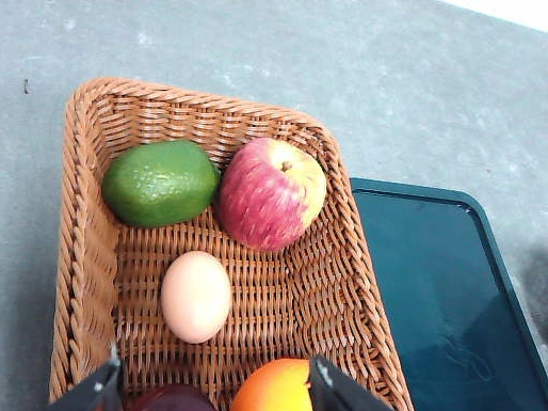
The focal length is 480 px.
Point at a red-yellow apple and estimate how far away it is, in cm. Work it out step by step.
Position in the image: (272, 194)
Edges: (244, 243), (296, 148)
Span in the image = √((296 − 244)² + (243 − 148)²) = 108 px
True span ≈ 7.4 cm
Depth = focal length × true span ÷ span in the image = 480 × 7.4 ÷ 108 = 32.9 cm
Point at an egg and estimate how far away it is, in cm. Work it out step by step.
Position in the image: (196, 294)
Edges: (195, 251), (195, 343)
Span in the image = 343 − 251 = 92 px
True span ≈ 5.8 cm
Depth = focal length × true span ÷ span in the image = 480 × 5.8 ÷ 92 = 30.3 cm
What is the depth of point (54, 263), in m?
0.323
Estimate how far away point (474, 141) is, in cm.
54.5
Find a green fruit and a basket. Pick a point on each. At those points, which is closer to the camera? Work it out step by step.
Green fruit: pixel (160, 184), depth ≈ 30.3 cm
Basket: pixel (307, 298), depth ≈ 34.6 cm
Comparison: 30.3 < 34.6
Closer to the camera: green fruit
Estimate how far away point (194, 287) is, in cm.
29.3
